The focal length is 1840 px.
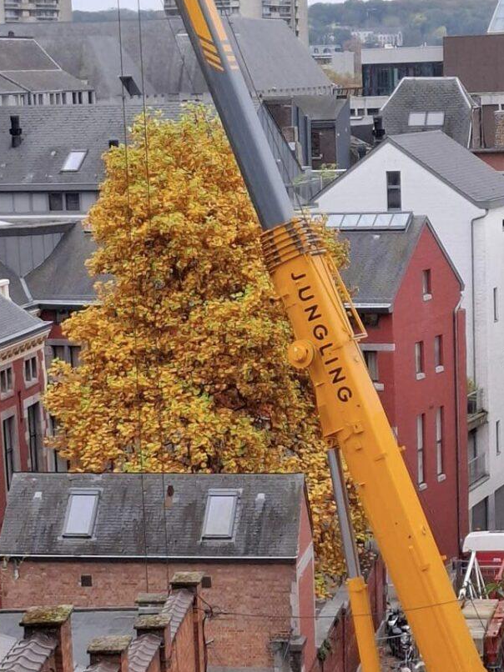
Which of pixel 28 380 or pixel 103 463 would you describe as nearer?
pixel 103 463

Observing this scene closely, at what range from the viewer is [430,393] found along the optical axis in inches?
1952

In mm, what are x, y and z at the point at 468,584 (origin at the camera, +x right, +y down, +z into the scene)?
(4763, 5461, 39972)

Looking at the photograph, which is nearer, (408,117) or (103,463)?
(103,463)

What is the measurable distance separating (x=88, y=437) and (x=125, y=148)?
643 centimetres

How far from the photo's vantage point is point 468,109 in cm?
7615

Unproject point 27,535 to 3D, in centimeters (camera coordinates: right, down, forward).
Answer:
(-404, 360, 3308)

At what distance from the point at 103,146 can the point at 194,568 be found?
3198 cm

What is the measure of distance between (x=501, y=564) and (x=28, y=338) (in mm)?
12718

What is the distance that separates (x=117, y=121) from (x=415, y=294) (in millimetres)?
18408

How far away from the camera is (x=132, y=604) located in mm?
32788

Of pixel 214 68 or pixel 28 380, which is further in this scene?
pixel 28 380

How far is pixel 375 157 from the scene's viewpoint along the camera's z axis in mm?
55998

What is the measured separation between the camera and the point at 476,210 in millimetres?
55975

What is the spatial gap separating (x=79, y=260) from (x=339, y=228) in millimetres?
7896

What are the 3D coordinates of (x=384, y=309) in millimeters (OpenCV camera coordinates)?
(3348, -662, 46645)

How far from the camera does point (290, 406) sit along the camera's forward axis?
1506 inches

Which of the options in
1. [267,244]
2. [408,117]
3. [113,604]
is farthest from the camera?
[408,117]

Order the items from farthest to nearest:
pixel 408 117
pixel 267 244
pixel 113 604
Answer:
1. pixel 408 117
2. pixel 113 604
3. pixel 267 244

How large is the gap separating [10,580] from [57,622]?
1517 centimetres

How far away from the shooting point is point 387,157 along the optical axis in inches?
2200

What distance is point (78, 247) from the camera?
52.6 m

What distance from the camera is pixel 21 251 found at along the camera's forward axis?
53355 millimetres
